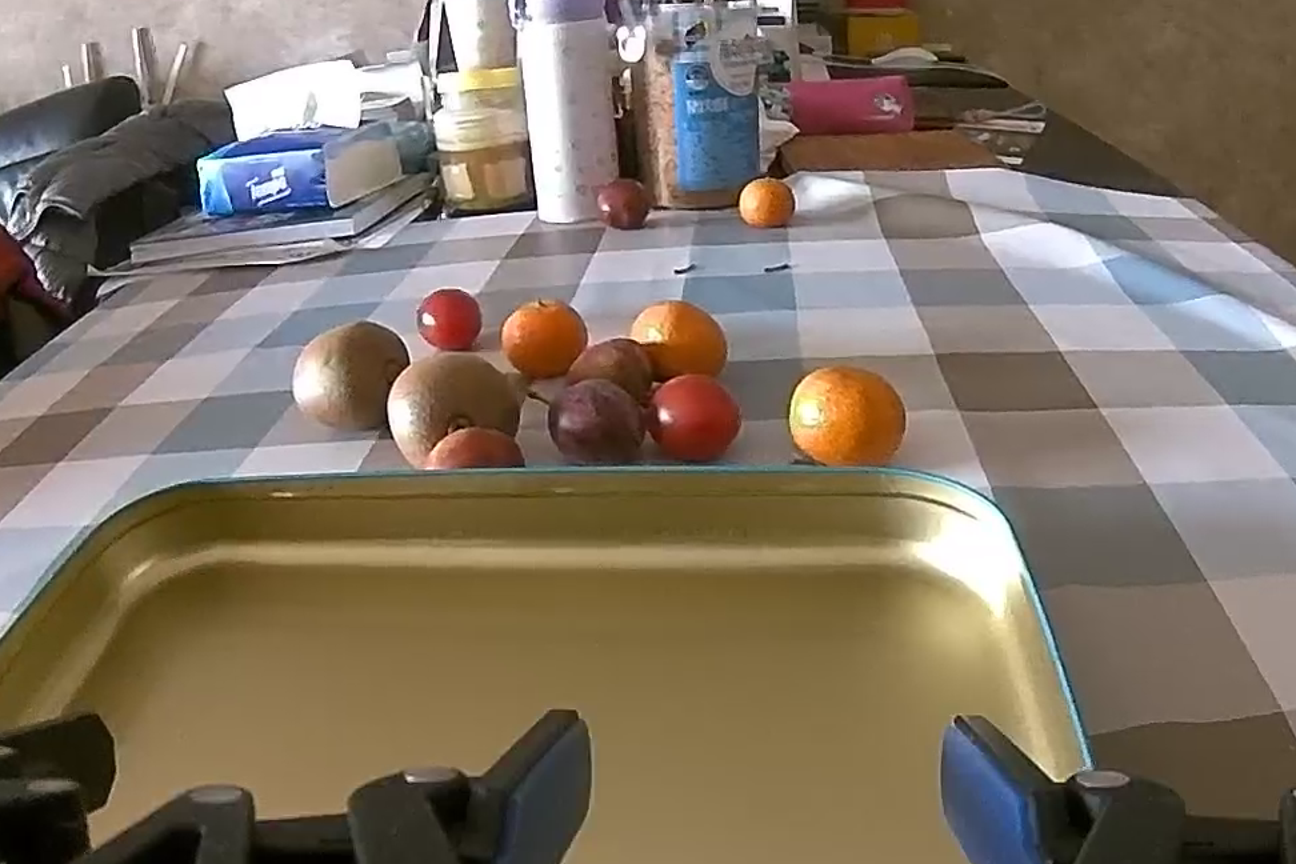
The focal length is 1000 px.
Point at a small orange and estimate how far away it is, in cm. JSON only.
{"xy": [847, 412], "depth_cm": 36.8}
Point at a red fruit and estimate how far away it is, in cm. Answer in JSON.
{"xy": [691, 412], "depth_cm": 38.5}
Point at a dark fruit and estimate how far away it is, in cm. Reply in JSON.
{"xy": [595, 424], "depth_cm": 37.7}
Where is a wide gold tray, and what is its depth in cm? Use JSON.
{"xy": [764, 647], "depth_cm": 29.6}
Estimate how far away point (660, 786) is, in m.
0.250
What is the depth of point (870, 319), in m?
0.525
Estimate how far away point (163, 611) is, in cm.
31.2
